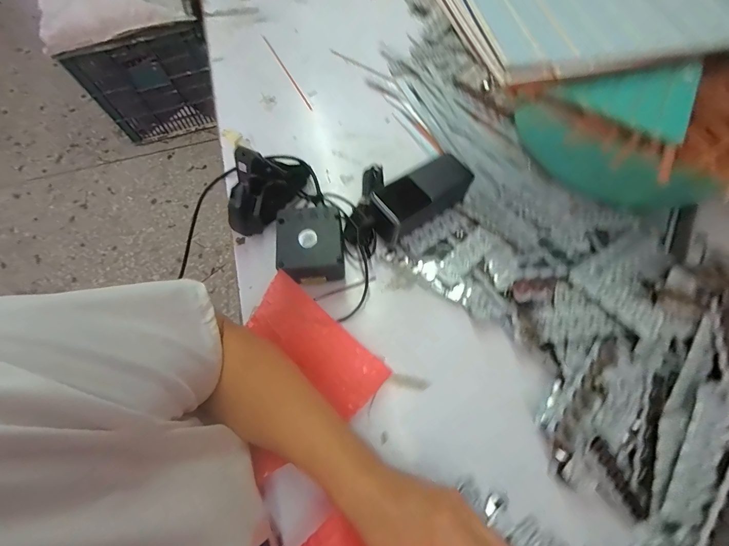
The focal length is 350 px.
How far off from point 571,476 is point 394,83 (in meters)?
0.543

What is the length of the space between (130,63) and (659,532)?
169.4 cm

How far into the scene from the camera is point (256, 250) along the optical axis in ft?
1.459

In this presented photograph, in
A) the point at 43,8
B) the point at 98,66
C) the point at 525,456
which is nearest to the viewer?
the point at 525,456

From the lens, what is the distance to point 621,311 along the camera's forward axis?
343 mm

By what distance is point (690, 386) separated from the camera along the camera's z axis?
0.320 m

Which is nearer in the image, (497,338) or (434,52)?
(497,338)

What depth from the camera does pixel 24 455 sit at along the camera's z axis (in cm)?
13.7

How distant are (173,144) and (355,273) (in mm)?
1455

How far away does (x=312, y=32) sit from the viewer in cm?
59.7

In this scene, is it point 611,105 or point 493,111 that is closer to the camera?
point 611,105

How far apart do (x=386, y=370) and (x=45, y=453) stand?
0.265 metres

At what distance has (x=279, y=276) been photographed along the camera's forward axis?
369 millimetres

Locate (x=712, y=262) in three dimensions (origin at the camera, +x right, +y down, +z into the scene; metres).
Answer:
(0.421, -0.012, 0.421)

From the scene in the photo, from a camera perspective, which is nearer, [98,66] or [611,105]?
[611,105]

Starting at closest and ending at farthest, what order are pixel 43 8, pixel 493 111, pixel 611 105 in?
pixel 611 105
pixel 493 111
pixel 43 8

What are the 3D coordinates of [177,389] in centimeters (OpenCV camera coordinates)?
(-12.3, 7.7, 23.0)

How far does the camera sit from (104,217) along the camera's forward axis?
134.3cm

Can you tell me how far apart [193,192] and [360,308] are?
122.5 cm

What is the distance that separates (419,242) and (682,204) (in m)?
0.327

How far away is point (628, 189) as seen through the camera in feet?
1.394

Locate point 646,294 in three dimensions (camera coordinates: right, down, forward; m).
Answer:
(0.291, 0.023, 0.359)

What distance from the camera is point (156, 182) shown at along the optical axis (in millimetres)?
1413
